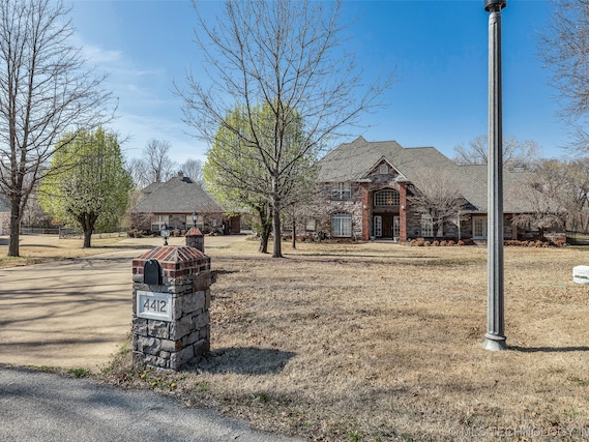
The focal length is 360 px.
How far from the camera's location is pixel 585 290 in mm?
8629

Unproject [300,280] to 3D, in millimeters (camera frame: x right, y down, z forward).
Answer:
(176, 1612, 9795)

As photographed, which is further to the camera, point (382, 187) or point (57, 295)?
point (382, 187)

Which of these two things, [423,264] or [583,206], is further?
[583,206]

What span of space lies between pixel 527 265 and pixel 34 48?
917 inches

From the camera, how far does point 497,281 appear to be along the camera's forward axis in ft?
14.6

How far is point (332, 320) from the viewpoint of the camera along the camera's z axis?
5.98 m

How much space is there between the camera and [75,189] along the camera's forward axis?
22898 mm

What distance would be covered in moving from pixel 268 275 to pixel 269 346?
5.57 metres

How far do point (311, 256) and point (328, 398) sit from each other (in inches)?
528

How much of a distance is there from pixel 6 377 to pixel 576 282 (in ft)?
40.0

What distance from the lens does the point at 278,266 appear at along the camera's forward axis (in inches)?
490

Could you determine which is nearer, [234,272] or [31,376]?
[31,376]

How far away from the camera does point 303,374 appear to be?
398cm

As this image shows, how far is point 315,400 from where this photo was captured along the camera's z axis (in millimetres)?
3425

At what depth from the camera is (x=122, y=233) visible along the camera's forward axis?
41042 millimetres

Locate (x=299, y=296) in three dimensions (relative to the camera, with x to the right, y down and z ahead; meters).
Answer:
(0.12, 1.63, 7.75)

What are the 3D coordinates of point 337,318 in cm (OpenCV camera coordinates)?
(75, 166, 611)

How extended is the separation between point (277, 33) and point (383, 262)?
9.83 meters

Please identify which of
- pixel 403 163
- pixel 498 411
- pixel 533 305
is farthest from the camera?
pixel 403 163

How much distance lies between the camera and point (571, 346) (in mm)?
4826

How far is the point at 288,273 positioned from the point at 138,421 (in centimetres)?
779

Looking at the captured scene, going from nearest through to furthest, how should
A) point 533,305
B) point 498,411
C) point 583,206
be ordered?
point 498,411
point 533,305
point 583,206
